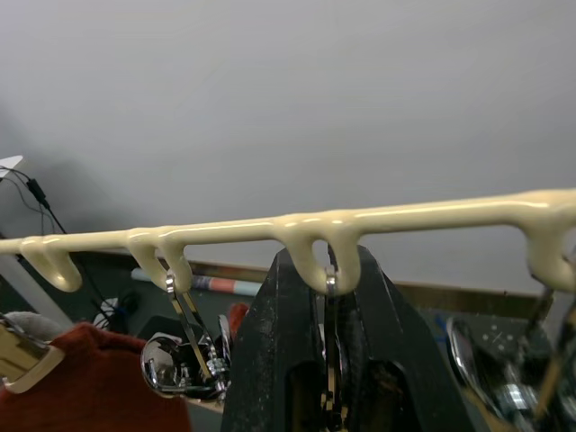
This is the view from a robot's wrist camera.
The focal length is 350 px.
Looking at this photo, what's the depth of point (448, 219), in m? Format: JSON

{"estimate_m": 0.061}

Depth of point (265, 293) from the viewer, in m? Format: JSON

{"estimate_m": 0.071}

What's the distance to point (374, 299) from the camera position, in m? Format: JSON

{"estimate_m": 0.069}

